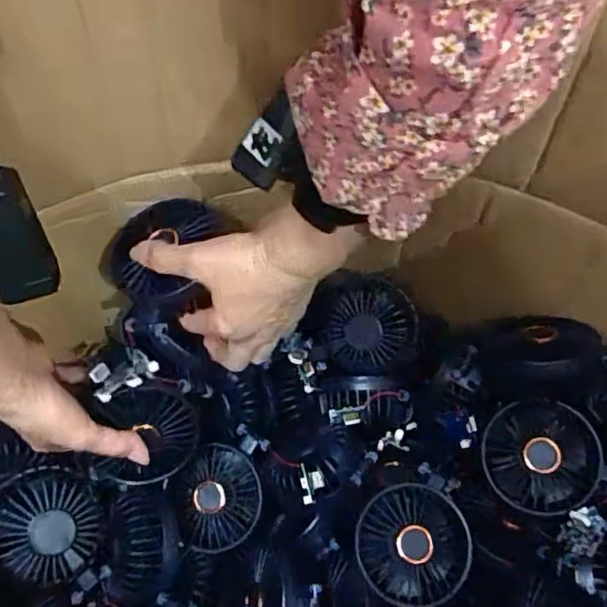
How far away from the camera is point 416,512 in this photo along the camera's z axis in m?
0.515

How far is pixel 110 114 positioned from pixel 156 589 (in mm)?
355

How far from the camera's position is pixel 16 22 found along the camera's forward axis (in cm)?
33.5

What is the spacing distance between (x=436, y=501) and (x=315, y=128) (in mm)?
337

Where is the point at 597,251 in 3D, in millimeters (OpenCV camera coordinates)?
(210, -37, 448)

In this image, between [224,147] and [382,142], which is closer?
[382,142]

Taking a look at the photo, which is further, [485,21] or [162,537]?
[162,537]

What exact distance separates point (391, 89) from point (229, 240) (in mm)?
161

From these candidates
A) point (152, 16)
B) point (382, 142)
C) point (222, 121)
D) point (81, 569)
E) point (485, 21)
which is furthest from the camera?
point (81, 569)

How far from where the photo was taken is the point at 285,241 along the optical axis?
38.5cm

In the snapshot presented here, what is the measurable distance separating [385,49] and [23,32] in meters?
0.203

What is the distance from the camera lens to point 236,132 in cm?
43.8

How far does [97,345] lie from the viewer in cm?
55.4

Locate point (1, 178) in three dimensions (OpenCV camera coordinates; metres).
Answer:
(-0.158, -0.066, 0.329)

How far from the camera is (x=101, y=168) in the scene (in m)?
0.430

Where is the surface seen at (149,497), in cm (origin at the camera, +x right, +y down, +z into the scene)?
(-12.3, 15.6, 50.4)

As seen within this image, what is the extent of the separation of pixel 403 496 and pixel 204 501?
0.166m

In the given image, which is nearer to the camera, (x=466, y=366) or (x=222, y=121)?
(x=222, y=121)

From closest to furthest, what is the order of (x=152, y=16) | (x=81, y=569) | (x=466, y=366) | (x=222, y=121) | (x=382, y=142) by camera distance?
(x=382, y=142)
(x=152, y=16)
(x=222, y=121)
(x=81, y=569)
(x=466, y=366)

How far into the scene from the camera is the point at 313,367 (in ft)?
1.955

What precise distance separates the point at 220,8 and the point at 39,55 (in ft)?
0.345

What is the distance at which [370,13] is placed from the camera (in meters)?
0.263

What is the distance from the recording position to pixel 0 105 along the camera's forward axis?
0.361 m
